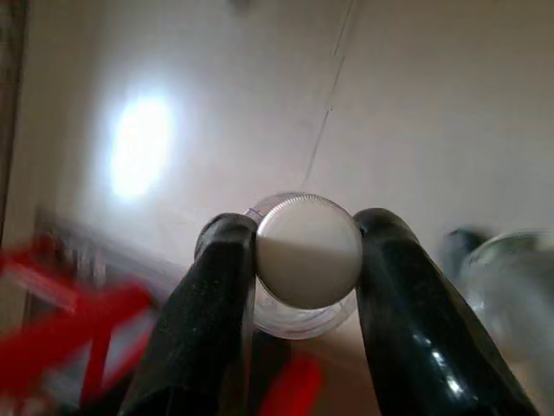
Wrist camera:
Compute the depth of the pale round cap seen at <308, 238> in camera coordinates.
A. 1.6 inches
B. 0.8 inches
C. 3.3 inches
C
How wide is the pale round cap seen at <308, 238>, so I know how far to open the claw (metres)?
0.025 metres
